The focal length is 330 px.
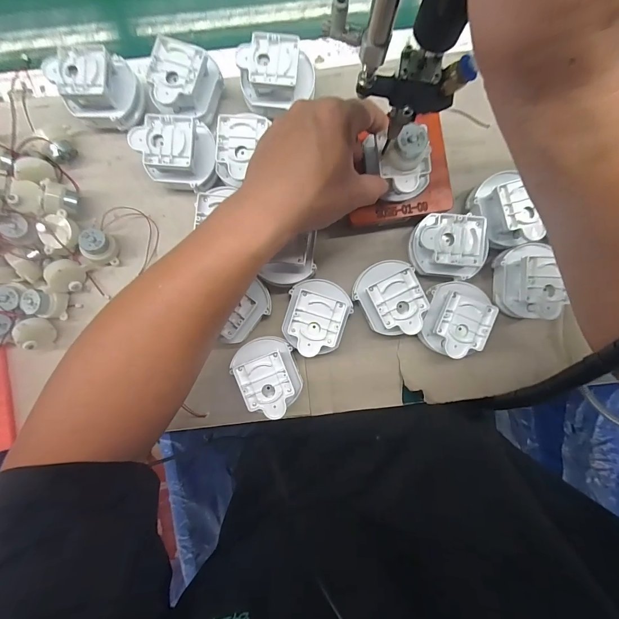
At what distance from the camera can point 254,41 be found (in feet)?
0.95

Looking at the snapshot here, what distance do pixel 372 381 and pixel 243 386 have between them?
0.448 ft

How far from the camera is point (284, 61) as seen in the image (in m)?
0.29

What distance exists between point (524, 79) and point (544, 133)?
2.7 cm

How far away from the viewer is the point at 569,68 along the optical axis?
0.377 feet

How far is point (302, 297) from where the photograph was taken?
0.29m

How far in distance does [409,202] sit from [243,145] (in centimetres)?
16.2

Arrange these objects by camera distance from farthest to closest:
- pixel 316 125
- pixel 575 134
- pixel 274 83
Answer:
pixel 274 83, pixel 316 125, pixel 575 134

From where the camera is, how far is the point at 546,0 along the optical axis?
100 mm

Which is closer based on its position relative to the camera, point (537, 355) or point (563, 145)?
point (563, 145)

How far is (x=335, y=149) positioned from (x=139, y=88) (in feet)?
0.79

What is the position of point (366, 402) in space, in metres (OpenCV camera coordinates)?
(0.060, 0.098, 0.343)

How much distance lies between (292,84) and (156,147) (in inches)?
5.28

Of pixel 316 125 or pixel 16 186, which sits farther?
pixel 16 186

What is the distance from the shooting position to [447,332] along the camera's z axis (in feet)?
0.96

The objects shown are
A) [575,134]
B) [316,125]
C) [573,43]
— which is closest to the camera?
[573,43]

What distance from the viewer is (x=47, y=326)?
326 mm

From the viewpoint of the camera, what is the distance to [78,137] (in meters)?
0.34

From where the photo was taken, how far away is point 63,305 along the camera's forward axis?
33.1 centimetres

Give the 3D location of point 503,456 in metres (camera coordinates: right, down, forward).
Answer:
(0.136, 0.103, 0.228)

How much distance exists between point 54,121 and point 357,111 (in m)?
0.31

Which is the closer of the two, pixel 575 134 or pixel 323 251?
pixel 575 134

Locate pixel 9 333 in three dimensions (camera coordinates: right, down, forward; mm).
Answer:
(-291, 23, 316)
